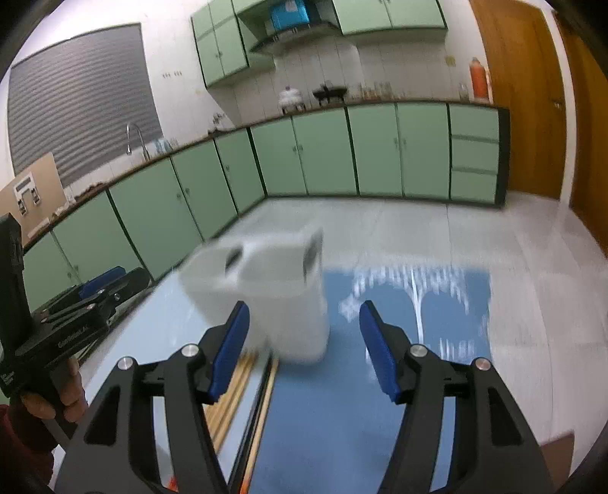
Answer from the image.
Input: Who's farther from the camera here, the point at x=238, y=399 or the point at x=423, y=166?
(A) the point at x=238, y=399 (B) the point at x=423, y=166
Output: B
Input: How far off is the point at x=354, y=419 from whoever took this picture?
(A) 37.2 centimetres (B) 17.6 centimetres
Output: B
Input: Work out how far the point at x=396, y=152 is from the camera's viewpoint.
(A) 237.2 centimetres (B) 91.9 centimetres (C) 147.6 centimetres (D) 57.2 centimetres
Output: C
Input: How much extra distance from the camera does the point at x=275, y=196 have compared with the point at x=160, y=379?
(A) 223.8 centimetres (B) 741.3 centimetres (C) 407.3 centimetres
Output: A
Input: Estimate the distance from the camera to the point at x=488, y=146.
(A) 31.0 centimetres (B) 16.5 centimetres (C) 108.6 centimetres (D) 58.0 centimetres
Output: C
